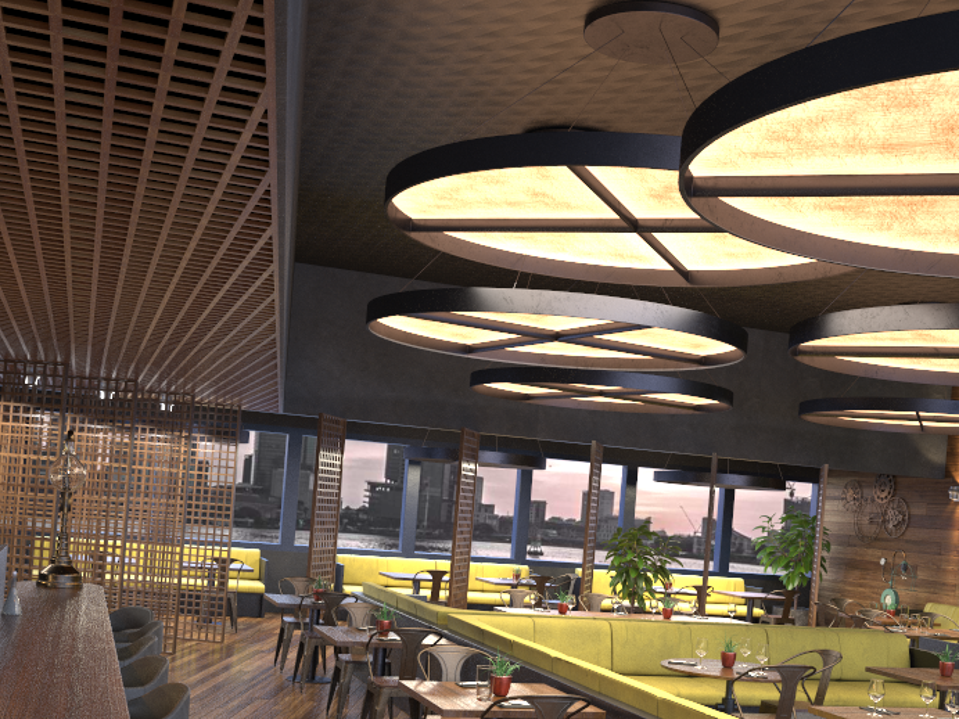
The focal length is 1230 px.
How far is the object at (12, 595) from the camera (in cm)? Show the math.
Endpoints: (14, 569), (14, 616)
Actual size ~ 22.0 cm
Apparent size = 616 - 569 = 47 px
Distance = focal length * actual size / apparent size = 1230 * 22.0 / 47 = 575.7 cm
